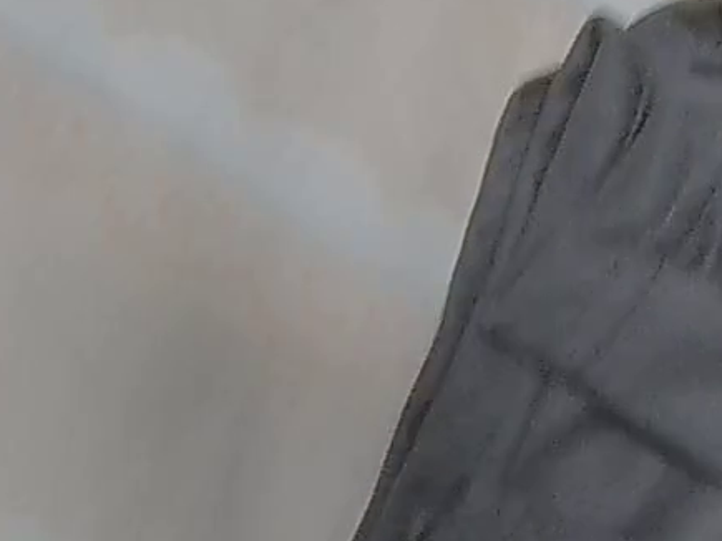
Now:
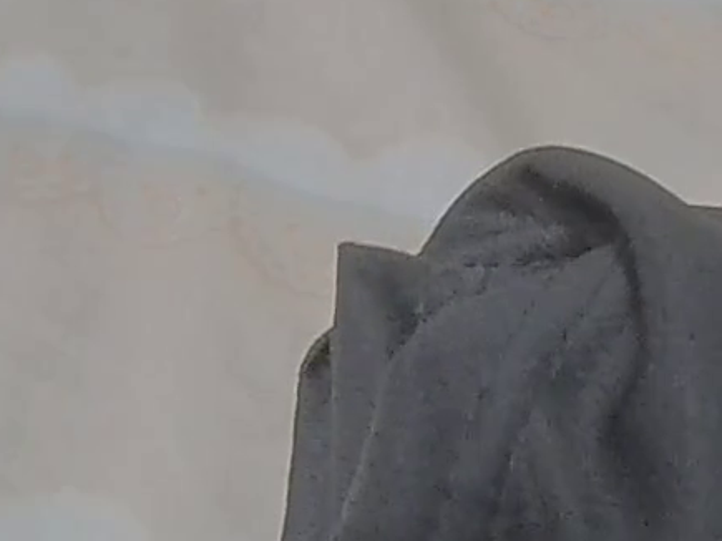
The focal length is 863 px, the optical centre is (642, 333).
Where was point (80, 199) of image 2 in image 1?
out of view
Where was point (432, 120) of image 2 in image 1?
out of view
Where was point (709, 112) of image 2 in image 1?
out of view
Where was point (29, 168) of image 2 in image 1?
out of view
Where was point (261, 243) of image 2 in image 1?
out of view
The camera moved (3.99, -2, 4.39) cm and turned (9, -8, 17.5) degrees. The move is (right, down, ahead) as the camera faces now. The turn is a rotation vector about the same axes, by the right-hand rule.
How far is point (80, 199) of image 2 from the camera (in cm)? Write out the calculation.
Match in image 1: out of view, so can't triangulate
Depth ≈ 13.4 cm
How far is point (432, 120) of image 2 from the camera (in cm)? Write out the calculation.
Match in image 1: out of view, so can't triangulate
Depth ≈ 15.5 cm
